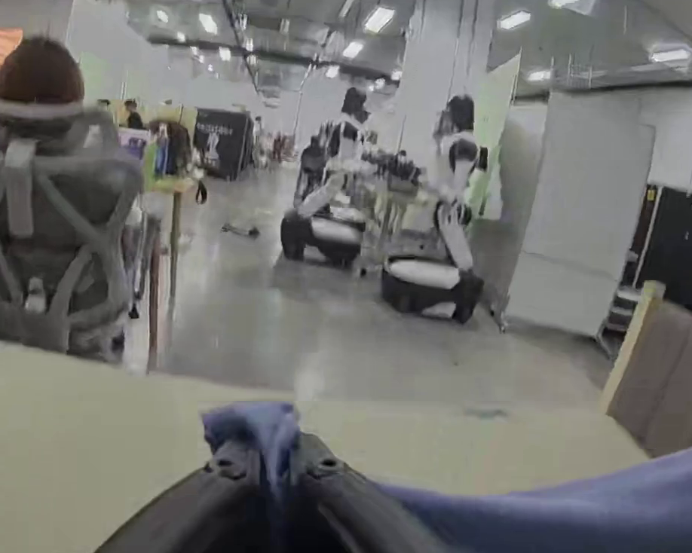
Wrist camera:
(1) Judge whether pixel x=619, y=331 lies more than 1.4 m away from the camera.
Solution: yes
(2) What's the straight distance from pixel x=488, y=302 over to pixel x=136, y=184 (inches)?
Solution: The distance is about 118.9 in.
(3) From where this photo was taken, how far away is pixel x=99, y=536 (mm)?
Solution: It's 419 mm away.
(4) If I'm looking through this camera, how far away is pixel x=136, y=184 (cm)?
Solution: Roughly 91.4 cm.
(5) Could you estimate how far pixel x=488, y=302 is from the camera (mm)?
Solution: Depth: 3406 mm.
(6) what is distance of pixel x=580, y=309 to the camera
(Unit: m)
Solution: Maybe 3.119 m.
